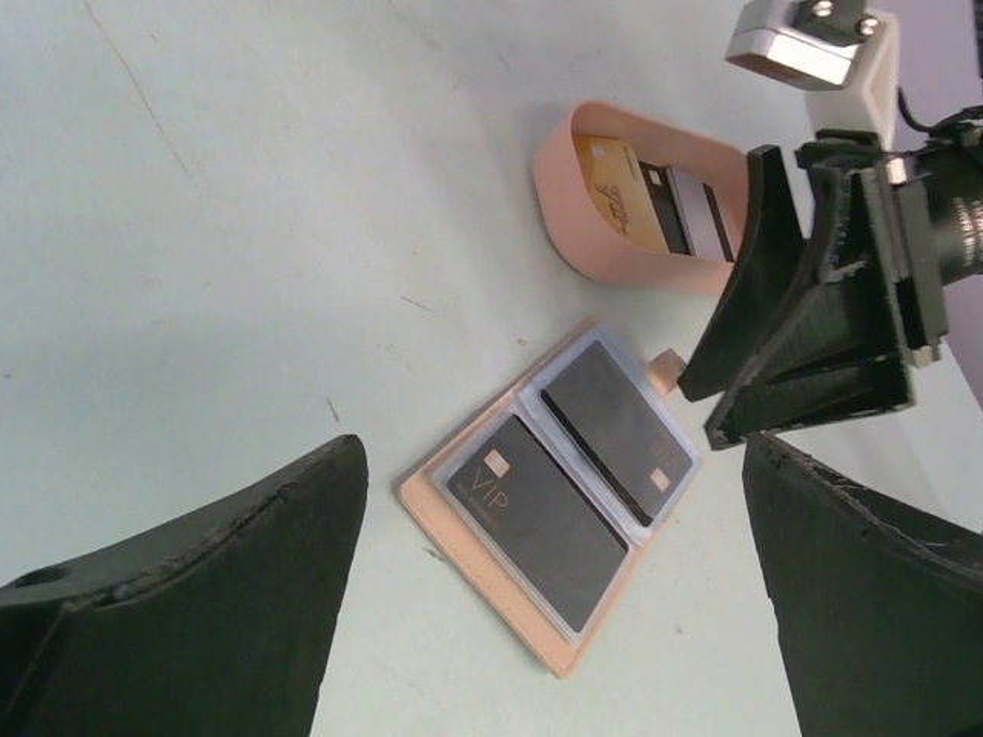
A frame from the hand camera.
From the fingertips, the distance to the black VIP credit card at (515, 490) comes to 142 mm.
